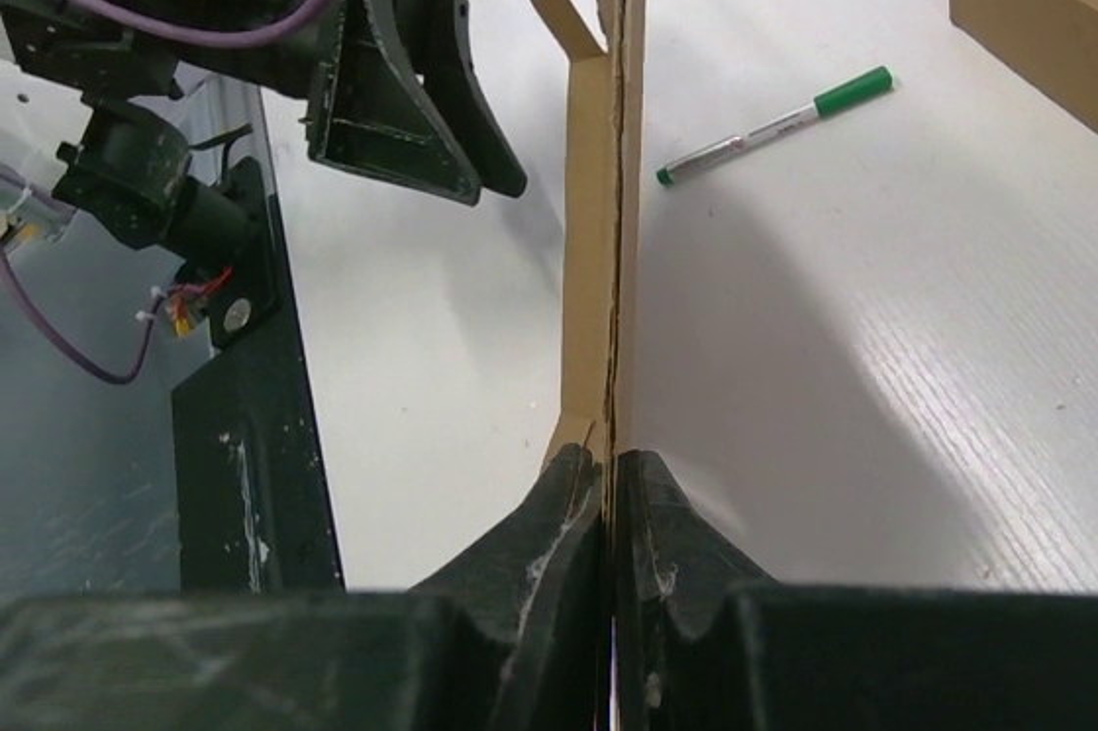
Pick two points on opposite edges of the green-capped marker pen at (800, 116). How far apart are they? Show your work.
Physical size ≈ 14.1 cm
Edge pixels: (658, 179), (891, 76)
Size in the image = sqrt((891 - 658)^2 + (179 - 76)^2) = 255 px
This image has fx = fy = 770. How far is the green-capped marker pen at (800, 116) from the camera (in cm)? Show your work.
Depth = focal length * physical size / size in the image = 770 * 14.1 / 255 = 42.6 cm
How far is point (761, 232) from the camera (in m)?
0.425
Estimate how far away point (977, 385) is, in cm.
34.0
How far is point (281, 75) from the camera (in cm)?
41.0
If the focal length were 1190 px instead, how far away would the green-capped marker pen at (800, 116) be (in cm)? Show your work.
Depth = focal length * physical size / size in the image = 1190 * 14.1 / 255 = 65.8 cm
